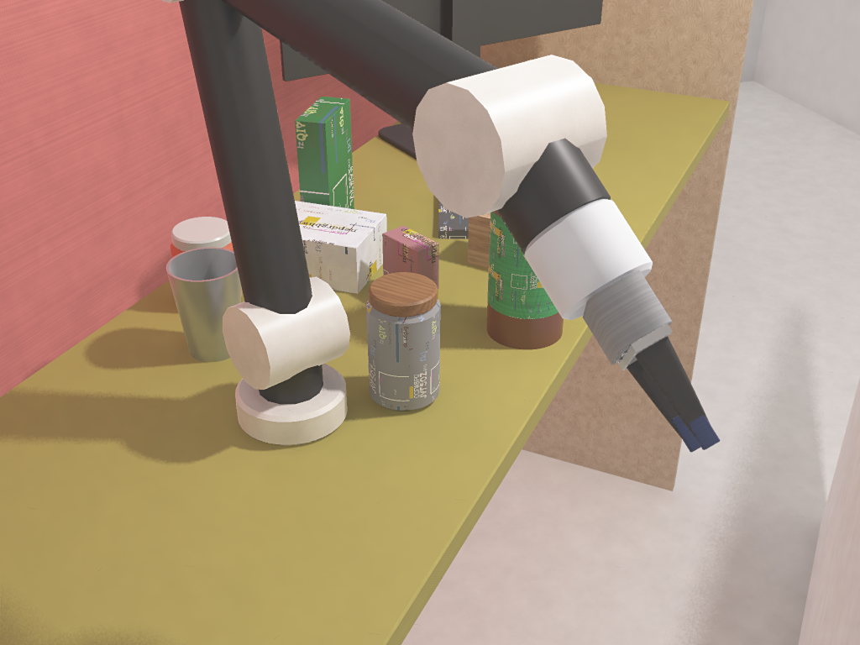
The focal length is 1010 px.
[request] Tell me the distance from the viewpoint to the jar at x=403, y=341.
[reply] about 0.98 m
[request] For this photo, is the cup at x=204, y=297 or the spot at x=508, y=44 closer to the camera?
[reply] the cup at x=204, y=297
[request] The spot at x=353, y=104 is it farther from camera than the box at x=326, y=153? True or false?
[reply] true
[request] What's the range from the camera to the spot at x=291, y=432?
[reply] about 0.97 m
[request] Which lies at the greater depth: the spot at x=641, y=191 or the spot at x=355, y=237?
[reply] the spot at x=641, y=191
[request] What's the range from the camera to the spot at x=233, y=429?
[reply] about 1.00 m
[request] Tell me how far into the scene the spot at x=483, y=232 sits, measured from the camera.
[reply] about 1.27 m
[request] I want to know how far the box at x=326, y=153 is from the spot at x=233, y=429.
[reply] about 0.43 m
